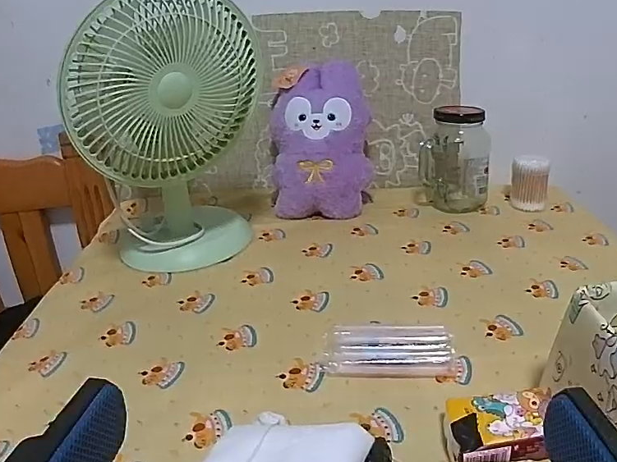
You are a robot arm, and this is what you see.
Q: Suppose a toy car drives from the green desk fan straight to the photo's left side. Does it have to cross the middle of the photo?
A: no
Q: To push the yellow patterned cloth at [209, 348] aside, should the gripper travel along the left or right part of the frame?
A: left
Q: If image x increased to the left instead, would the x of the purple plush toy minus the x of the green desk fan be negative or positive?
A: negative
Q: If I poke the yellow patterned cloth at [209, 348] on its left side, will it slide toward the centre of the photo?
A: yes
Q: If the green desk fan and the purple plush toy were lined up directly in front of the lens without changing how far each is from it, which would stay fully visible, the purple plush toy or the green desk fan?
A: the green desk fan
